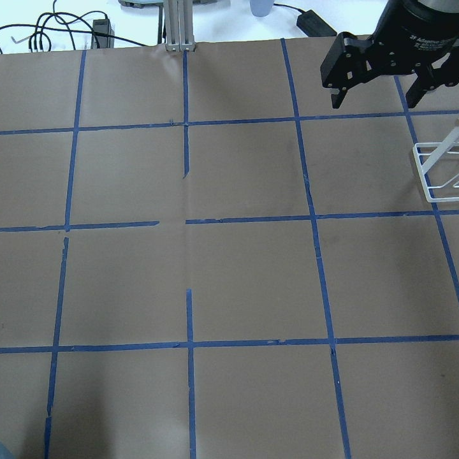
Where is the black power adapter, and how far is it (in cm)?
(309, 22), 116.4 cm
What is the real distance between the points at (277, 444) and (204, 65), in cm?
80.7
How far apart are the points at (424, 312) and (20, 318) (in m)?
0.73
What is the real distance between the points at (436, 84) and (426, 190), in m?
0.43
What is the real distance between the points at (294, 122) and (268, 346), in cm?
48.8
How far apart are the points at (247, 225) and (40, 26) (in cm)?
81.3
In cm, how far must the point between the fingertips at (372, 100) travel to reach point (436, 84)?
7.1
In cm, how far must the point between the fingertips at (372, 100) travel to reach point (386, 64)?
9.1
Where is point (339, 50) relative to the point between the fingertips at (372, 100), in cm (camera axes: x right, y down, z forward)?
-7.2, -2.8, -8.5
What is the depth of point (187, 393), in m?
0.75
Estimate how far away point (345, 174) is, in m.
0.91
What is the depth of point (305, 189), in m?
0.90
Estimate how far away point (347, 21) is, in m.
1.19
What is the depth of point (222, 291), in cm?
82.6
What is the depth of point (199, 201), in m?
0.90
